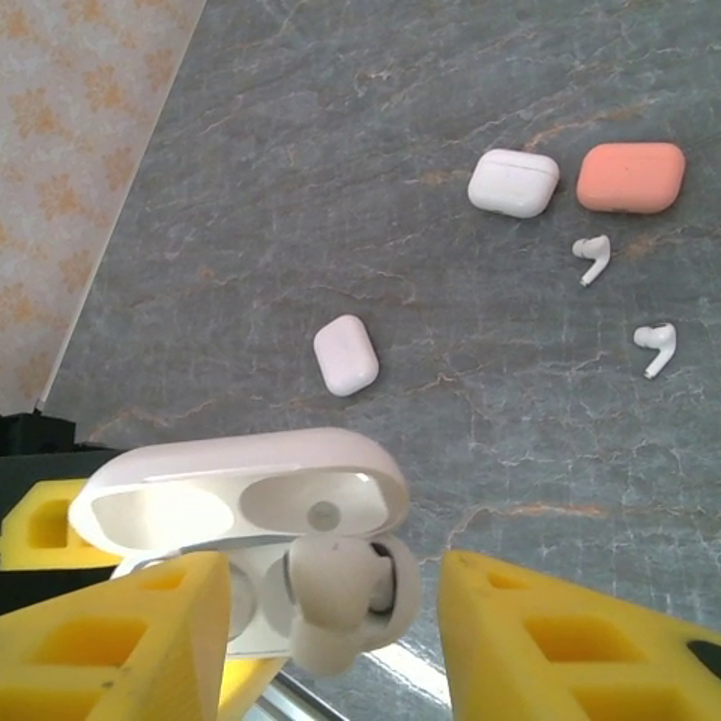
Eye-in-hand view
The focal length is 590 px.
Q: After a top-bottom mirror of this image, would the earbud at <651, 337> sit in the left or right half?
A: right
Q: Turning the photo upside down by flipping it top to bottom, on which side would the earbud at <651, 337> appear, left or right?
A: right
